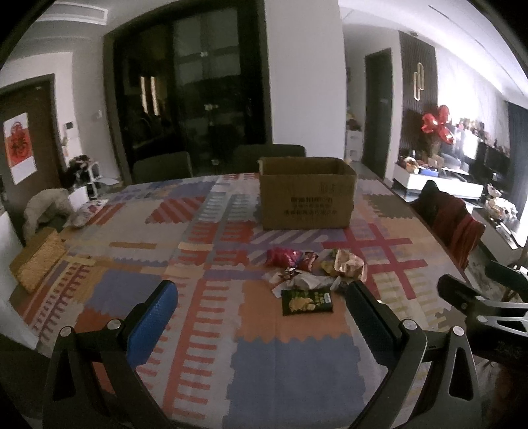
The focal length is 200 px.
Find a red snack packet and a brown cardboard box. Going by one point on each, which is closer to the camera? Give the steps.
Red snack packet: pixel (284, 258), depth ≈ 40.0 cm
Brown cardboard box: pixel (303, 192), depth ≈ 45.8 cm
Depths: 40.0 < 45.8
Closer: red snack packet
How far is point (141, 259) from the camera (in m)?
0.45
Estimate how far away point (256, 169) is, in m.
0.96
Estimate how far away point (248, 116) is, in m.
1.51
